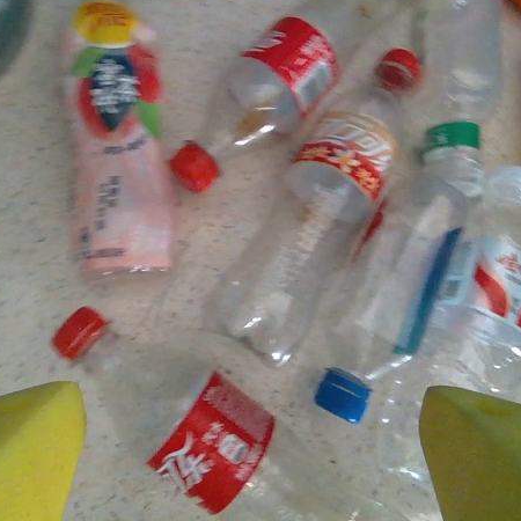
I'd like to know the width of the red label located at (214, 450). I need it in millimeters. around 43 mm
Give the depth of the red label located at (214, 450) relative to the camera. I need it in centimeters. around 22.3 cm
